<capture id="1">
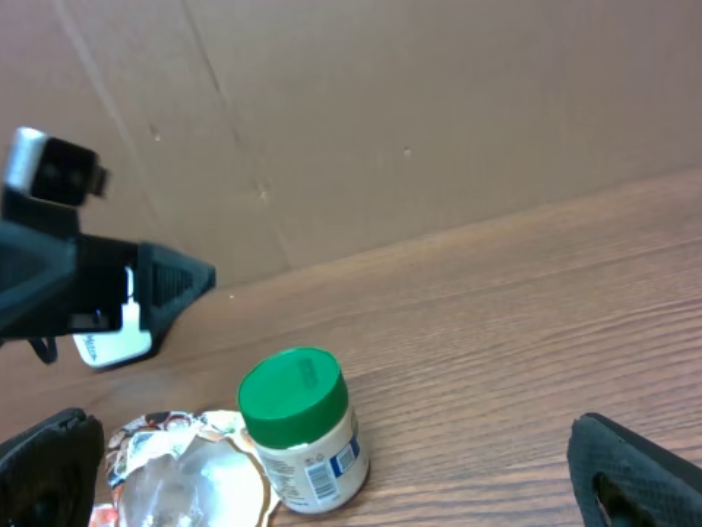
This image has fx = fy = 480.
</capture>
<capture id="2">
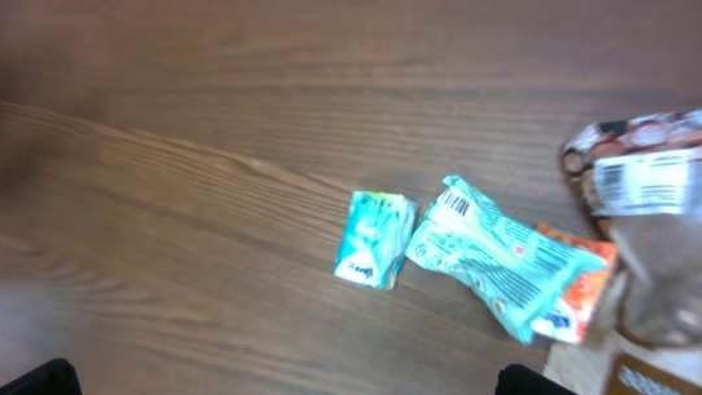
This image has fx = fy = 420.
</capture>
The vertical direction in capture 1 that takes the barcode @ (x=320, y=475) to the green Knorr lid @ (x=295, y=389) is up.
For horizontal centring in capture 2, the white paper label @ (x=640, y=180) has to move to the left.
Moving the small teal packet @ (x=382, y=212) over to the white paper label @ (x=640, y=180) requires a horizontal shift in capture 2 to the right.
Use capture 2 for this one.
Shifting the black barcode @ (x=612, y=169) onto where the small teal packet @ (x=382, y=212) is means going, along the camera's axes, 14 centimeters left, 3 centimeters down and 6 centimeters forward.
